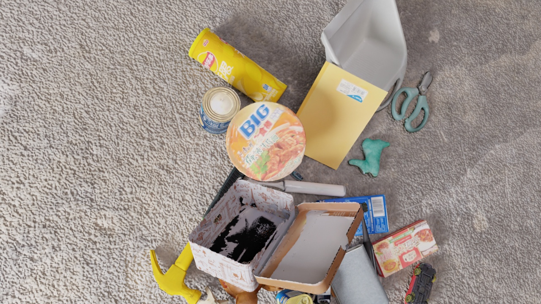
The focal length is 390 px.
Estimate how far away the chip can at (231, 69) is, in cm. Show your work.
Edge pixels: (194, 39), (279, 98)
Actual size across the line of sight ≈ 22.1 cm
Apparent size = √((279 − 194)² + (98 − 39)²) = 103 px
Distance from the camera = focal length × actual size / apparent size = 390 × 22.1 / 103 = 83.7 cm
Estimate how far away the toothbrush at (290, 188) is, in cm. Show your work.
Edge pixels: (248, 180), (346, 189)
Actual size across the line of sight ≈ 21.2 cm
Apparent size = √((346 − 248)² + (189 − 180)²) = 98 px
Distance from the camera = focal length × actual size / apparent size = 390 × 21.2 / 98 = 84.4 cm
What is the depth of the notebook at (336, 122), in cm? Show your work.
Edge pixels: (356, 76), (309, 157)
Actual size across the line of sight ≈ 20.0 cm
Apparent size = √((356 − 309)² + (157 − 76)²) = 94 px
Distance from the camera = focal length × actual size / apparent size = 390 × 20.0 / 94 = 83.0 cm
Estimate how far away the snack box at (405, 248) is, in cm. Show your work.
Edge pixels: (375, 261), (432, 233)
Actual size across the line of sight ≈ 14.3 cm
Apparent size = √((432 − 375)² + (261 − 233)²) = 64 px
Distance from the camera = focal length × actual size / apparent size = 390 × 14.3 / 64 = 87.1 cm
